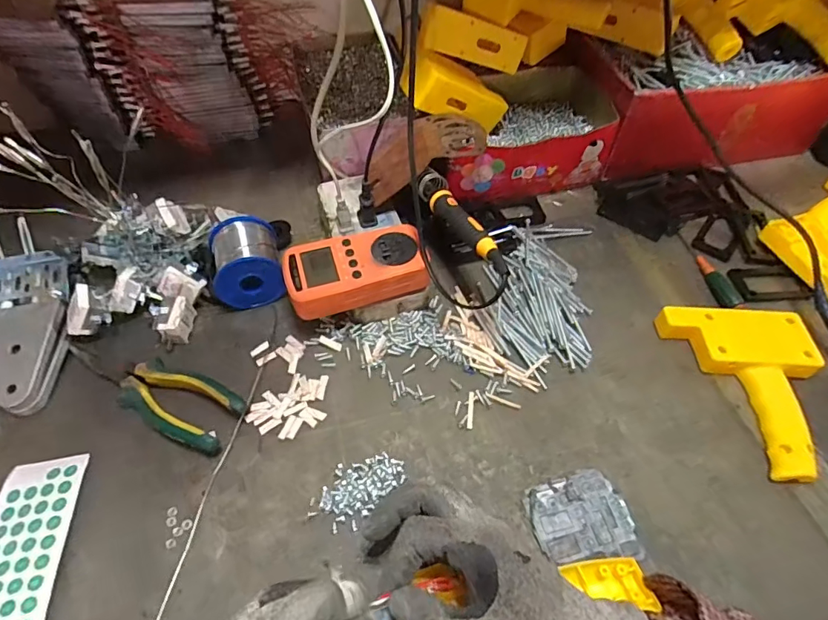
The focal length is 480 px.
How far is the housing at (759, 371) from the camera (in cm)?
42.4
